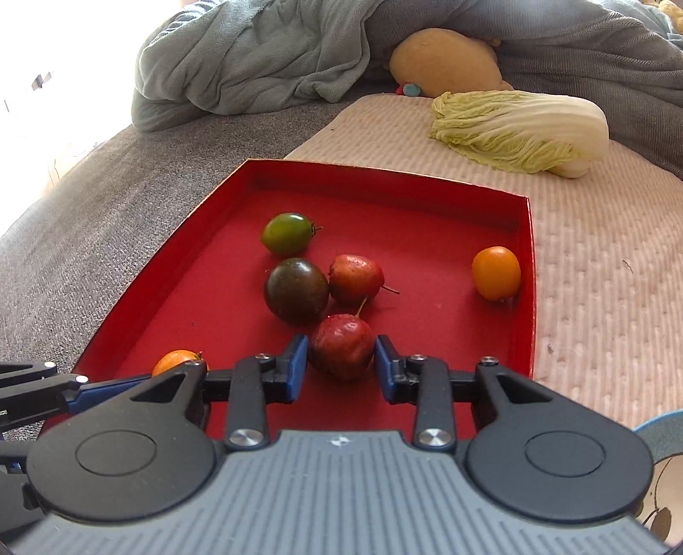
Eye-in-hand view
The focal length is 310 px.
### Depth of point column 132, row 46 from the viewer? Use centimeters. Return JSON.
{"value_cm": 118.8}

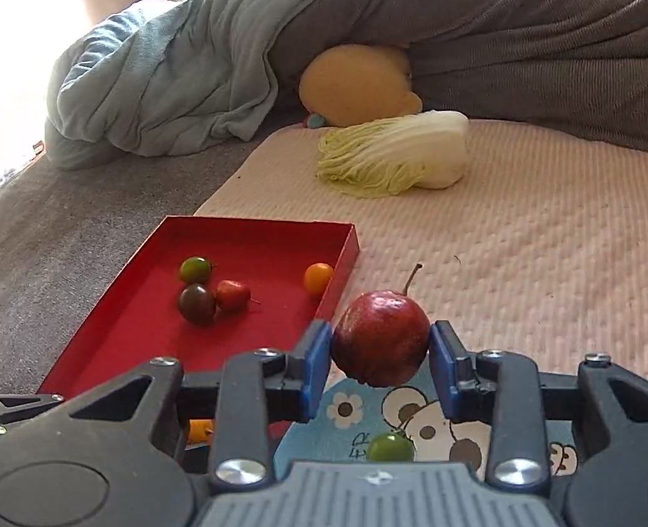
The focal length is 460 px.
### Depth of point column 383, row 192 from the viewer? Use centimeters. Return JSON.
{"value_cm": 53.9}

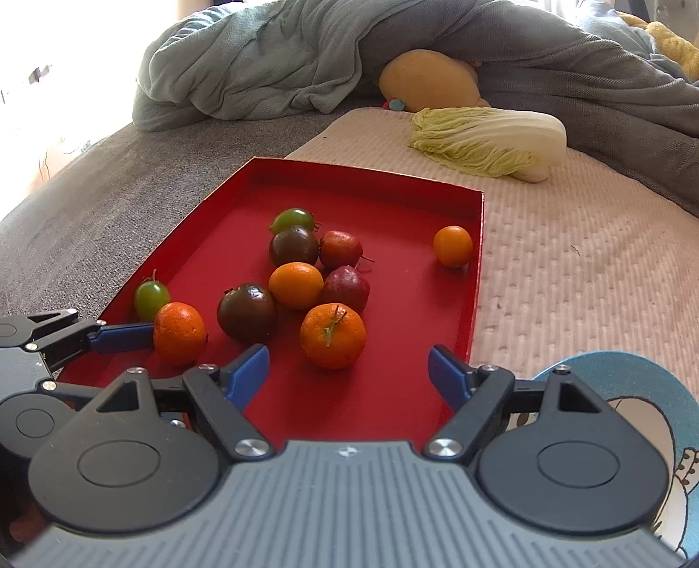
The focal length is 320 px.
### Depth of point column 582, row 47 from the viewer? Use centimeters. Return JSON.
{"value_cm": 32.6}

